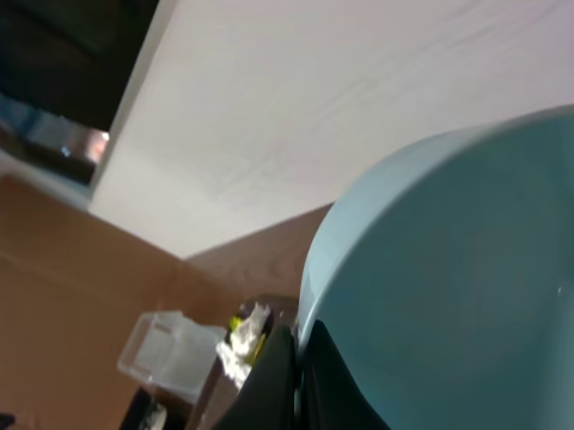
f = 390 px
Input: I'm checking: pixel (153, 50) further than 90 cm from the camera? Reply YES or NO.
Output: NO
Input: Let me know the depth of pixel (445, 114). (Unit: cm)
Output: The depth of pixel (445, 114) is 41.8 cm.
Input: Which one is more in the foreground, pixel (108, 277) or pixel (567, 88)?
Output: When pixel (108, 277) and pixel (567, 88) are compared by distance to the camera, the closer is pixel (567, 88).
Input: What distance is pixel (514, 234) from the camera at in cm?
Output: The depth at pixel (514, 234) is 13.2 cm.
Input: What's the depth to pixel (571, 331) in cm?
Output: Pixel (571, 331) sits 13.6 cm from the camera.
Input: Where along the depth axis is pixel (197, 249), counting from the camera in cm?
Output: Looking through the camera, pixel (197, 249) is about 119.1 cm away.
